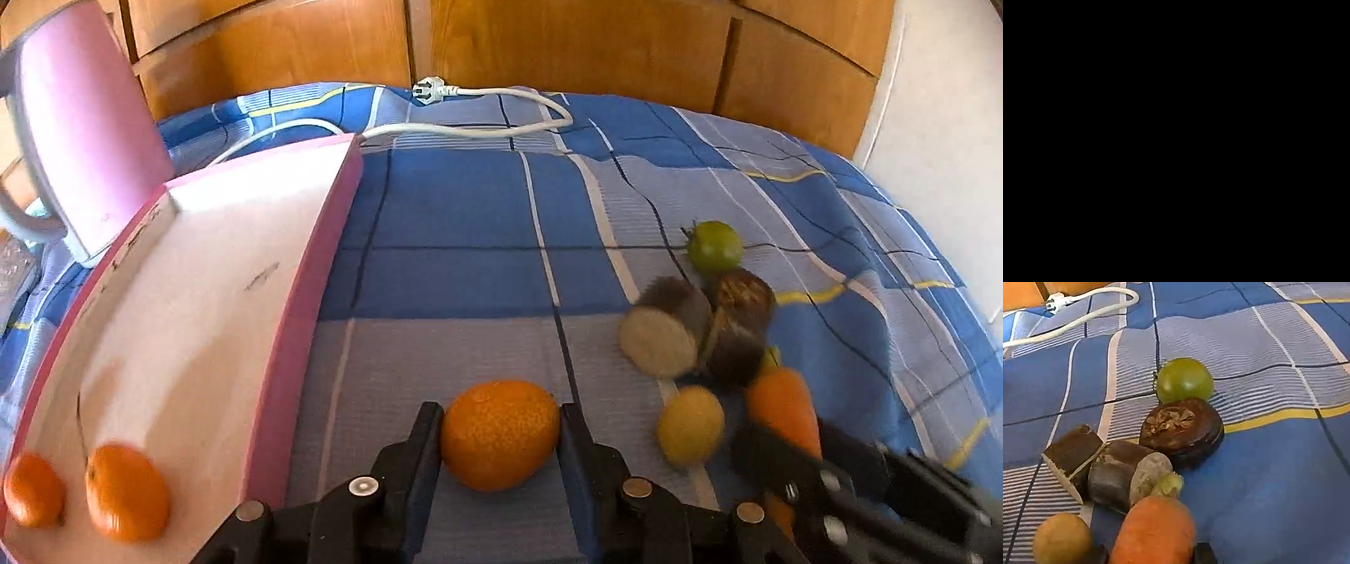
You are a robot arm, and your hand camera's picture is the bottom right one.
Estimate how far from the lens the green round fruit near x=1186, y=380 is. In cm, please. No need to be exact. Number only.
18

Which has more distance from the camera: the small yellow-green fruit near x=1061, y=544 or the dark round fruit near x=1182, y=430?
dark round fruit

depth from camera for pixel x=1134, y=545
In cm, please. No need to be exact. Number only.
10

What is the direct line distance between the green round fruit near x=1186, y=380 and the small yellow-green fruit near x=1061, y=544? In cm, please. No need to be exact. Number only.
11

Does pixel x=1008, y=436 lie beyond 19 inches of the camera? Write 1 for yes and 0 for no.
0

